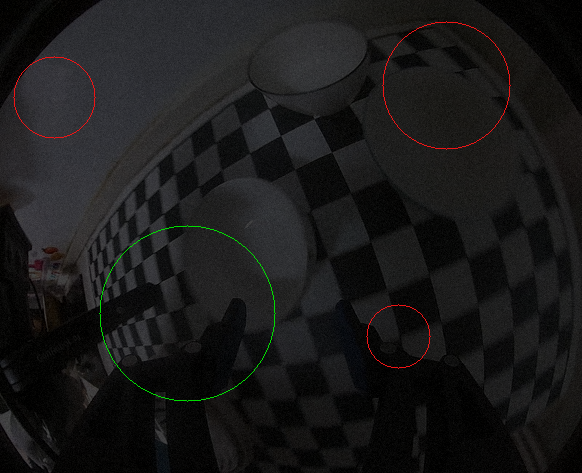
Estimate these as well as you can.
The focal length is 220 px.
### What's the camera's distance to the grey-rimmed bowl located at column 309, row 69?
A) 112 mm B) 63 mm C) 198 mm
C)

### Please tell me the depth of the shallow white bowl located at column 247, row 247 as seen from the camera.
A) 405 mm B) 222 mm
B)

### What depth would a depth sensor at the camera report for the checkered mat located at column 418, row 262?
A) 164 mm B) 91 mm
A)

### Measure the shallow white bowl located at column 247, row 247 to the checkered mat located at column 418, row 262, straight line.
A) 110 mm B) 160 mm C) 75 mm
B)

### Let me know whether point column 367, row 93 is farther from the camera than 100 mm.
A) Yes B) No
A)

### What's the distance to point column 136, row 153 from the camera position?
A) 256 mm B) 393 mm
A)

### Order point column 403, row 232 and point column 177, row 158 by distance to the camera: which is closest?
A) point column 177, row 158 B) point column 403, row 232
B)

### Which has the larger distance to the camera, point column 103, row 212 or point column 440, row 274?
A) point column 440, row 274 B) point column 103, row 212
B)

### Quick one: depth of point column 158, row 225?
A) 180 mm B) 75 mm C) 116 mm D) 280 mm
D)

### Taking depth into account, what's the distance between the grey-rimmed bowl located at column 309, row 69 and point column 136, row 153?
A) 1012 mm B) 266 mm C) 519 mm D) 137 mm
B)

